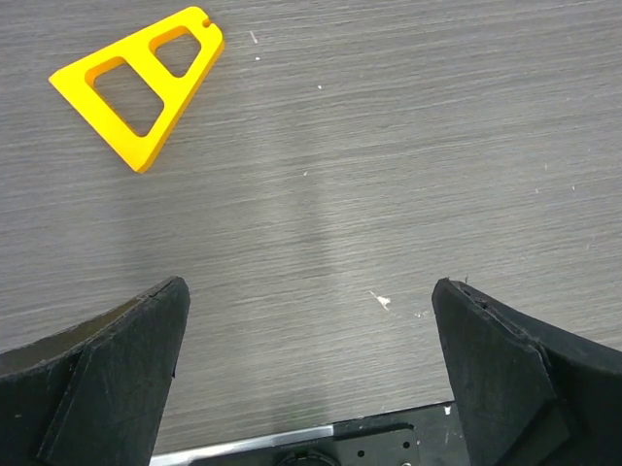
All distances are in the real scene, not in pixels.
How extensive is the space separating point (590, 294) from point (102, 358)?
0.41 m

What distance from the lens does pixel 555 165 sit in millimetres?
363

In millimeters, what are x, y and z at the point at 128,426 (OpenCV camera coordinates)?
(-43, 46, 101)

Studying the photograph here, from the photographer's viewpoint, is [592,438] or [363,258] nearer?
[592,438]

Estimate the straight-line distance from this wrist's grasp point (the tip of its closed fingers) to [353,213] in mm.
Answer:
214

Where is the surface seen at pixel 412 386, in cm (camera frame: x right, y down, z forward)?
(9.0, 13.6, 36.8)

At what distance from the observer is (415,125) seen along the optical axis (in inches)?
14.04

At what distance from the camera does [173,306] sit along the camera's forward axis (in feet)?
0.43

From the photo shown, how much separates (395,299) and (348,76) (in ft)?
0.64

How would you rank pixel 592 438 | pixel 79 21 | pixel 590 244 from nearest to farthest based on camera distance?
pixel 592 438 < pixel 79 21 < pixel 590 244

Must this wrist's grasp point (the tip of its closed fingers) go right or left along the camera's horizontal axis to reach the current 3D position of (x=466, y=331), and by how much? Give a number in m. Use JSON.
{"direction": "right", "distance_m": 0.042}

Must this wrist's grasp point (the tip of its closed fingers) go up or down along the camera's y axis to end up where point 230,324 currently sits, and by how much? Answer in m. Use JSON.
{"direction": "down", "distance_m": 0.059}

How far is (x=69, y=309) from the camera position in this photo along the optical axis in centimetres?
35.1

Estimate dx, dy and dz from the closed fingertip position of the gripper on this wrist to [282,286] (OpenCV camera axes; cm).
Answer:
(-2.6, 2.7, 20.9)

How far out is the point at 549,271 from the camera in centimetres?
36.8

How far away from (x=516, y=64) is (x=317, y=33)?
0.574ft

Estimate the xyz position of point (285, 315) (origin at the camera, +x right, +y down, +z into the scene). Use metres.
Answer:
(-0.022, 0.070, 0.359)

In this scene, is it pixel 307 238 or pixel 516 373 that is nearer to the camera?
pixel 516 373

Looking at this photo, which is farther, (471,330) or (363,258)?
(363,258)

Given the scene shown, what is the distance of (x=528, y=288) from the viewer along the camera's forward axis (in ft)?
1.21

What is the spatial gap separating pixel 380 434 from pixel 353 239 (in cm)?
17.1

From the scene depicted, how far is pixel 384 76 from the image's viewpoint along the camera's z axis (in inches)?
13.91

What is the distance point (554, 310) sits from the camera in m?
0.37

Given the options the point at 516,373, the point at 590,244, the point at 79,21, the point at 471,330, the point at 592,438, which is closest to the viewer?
the point at 592,438

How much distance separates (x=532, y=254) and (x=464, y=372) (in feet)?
0.96

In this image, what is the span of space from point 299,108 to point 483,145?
16.2 centimetres

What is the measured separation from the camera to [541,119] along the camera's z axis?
36.1cm
